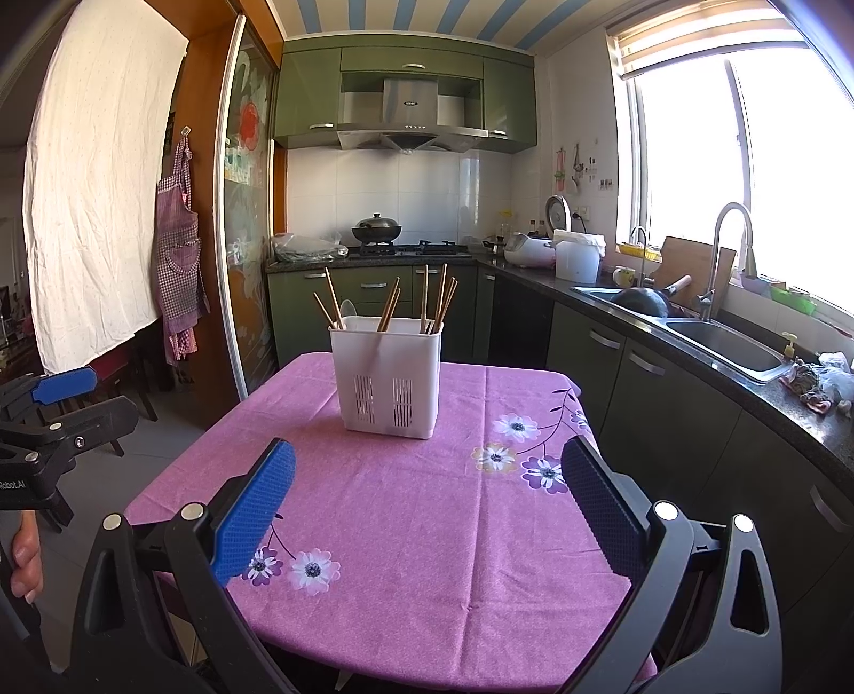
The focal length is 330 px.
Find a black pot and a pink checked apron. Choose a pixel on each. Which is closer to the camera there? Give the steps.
Black pot: pixel (378, 230), depth ≈ 192.1 cm
Pink checked apron: pixel (179, 290), depth ≈ 111.1 cm
Compare the depths: 111.1 < 192.1
Answer: pink checked apron
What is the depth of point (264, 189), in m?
1.674
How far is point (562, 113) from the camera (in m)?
1.580
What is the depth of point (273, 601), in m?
0.209
